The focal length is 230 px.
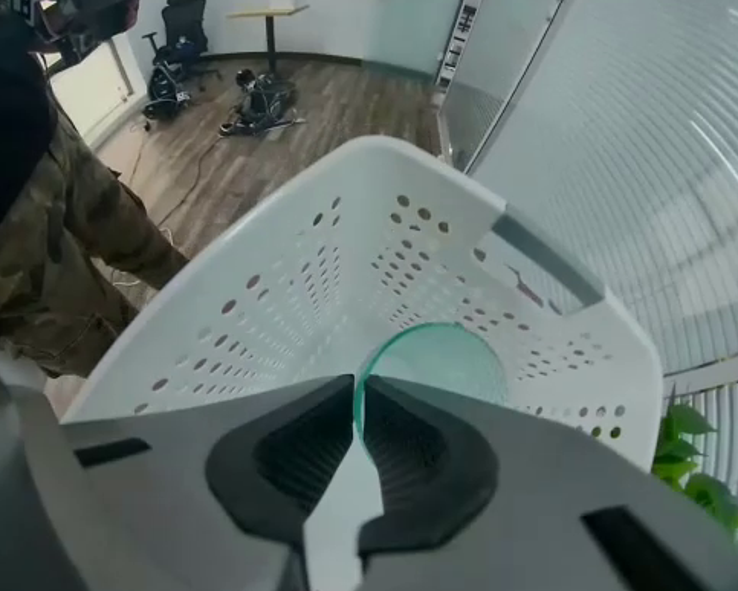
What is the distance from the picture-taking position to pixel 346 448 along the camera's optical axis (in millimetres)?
107

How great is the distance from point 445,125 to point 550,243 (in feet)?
6.618

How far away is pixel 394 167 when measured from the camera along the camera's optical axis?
11.8 cm

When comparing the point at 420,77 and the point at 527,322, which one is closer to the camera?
the point at 527,322

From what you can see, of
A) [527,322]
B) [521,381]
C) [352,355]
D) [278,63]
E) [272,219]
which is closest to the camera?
[272,219]

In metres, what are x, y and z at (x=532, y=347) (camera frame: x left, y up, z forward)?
(-0.135, -0.046, 0.169)

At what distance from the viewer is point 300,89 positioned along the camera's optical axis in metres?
1.638

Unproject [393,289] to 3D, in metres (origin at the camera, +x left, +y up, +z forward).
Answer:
(-0.024, 0.006, 0.226)

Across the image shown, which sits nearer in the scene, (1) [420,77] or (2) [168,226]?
(2) [168,226]

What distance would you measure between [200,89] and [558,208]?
3.235m

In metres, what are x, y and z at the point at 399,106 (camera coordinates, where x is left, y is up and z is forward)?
(-0.298, 1.745, 1.706)

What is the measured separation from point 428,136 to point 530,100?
1.164 meters

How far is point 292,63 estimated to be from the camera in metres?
1.847

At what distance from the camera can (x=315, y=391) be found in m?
0.093

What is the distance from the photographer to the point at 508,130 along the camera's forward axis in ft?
2.414

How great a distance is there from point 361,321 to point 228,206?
4.206ft

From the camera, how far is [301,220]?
118 mm

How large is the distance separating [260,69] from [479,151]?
2710 millimetres

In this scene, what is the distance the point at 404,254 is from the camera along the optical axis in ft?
0.579

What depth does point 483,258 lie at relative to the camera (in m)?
0.137

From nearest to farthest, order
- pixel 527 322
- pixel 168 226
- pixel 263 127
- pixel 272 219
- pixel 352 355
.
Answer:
pixel 272 219
pixel 527 322
pixel 352 355
pixel 168 226
pixel 263 127

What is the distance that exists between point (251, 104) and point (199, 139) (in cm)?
50.4

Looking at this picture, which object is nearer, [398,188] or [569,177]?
[398,188]
